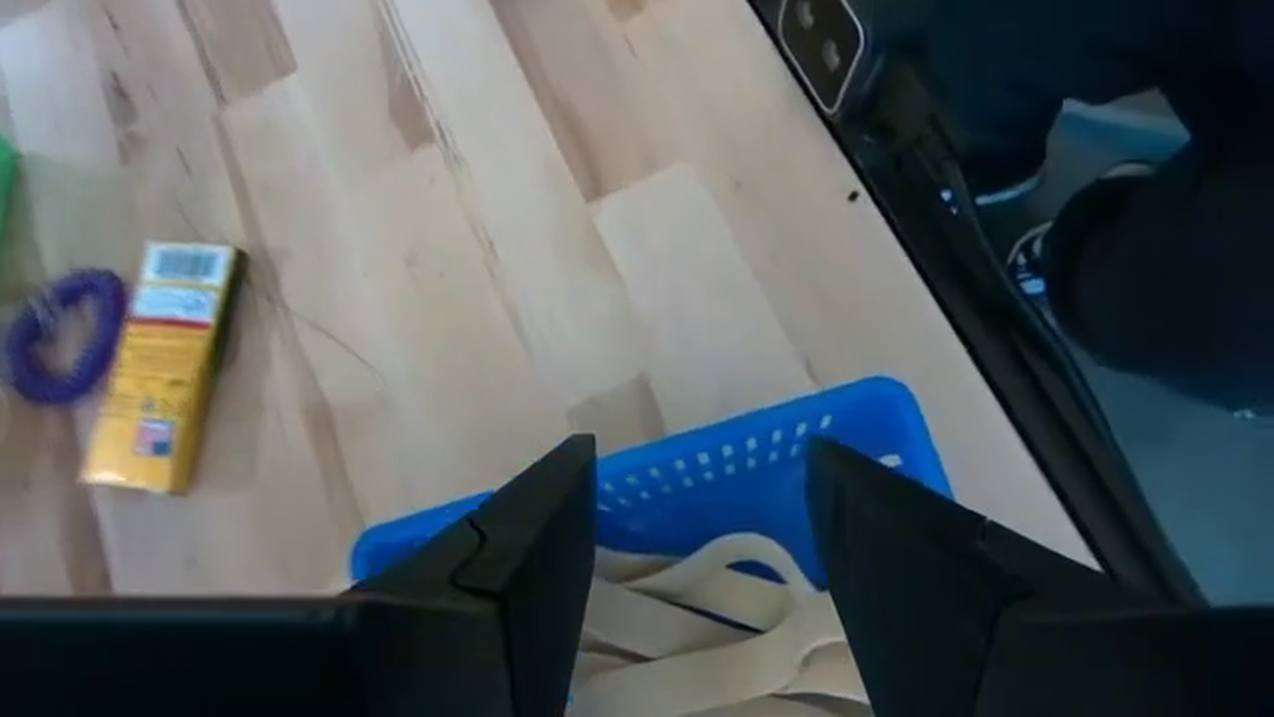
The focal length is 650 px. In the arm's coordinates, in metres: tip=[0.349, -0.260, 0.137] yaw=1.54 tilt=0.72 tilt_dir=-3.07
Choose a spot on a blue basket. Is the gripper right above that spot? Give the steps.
Blue basket: pixel (705, 484)
Spot straight below the gripper: (702, 539)
Error right in the picture: about 0.001 m
Error up in the picture: about 0.017 m
Picture right, in the arm's axes = (cos(yaw), sin(yaw)) = (cos(1.54), sin(1.54)) = (0.031, 1.000)
Picture up, in the arm's axes = (-sin(yaw), cos(yaw)) = (-1.000, 0.031)
Move = error right * picture right + error up * picture up = 0.001 * (0.031, 1.000) + 0.017 * (-1.000, 0.031) = (-0.017, 0.002) m
Target = tip + move = (0.349, -0.260) + (-0.017, 0.002) = (0.332, -0.258) m
Distance to move = sqrt((-0.017)^2 + 0.002^2) = 0.017 m
Lined up (within 0.02 m)? 0.017 < 0.02, so yes
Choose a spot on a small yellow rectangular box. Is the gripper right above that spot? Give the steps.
Small yellow rectangular box: pixel (148, 431)
Spot straight below the gripper: (702, 539)
Error right in the picture: about -0.200 m
Error up in the picture: about 0.039 m
Picture right, in the arm's axes = (cos(yaw), sin(yaw)) = (cos(1.54), sin(1.54)) = (0.031, 1.000)
Picture up, in the arm's axes = (-sin(yaw), cos(yaw)) = (-1.000, 0.031)
Move = error right * picture right + error up * picture up = -0.200 * (0.031, 1.000) + 0.039 * (-1.000, 0.031) = (-0.045, -0.199) m
Target = tip + move = (0.349, -0.260) + (-0.045, -0.199) = (0.304, -0.459) m
Distance to move = sqrt((-0.045)^2 + (-0.199)^2) = 0.204 m
Lined up (within 0.02 m)? 0.204 >= 0.02, so no
